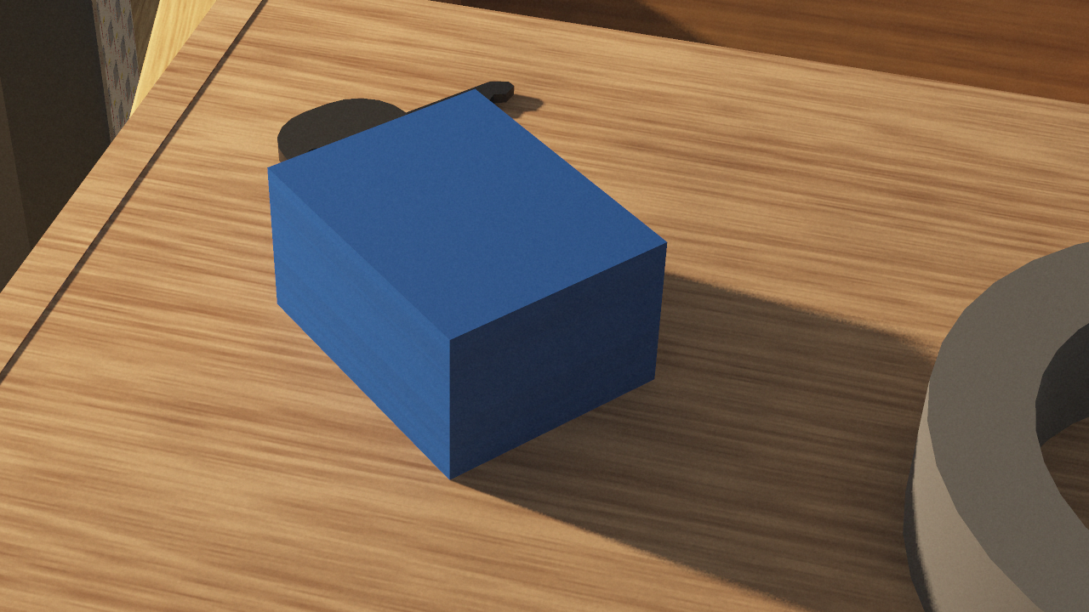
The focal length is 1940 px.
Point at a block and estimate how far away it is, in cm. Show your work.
Location: (466, 278)
Endpoints: (341, 139), (601, 405)
Size in pixels = sqrt((601 - 341)^2 + (405 - 139)^2) = 372 px
Real size ≈ 6.3 cm
Distance from the camera = focal length * real size / size in pixels = 1940 * 6.3 / 372 = 32.9 cm
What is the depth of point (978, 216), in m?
0.366
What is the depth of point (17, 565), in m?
0.291
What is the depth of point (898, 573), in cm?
29.6
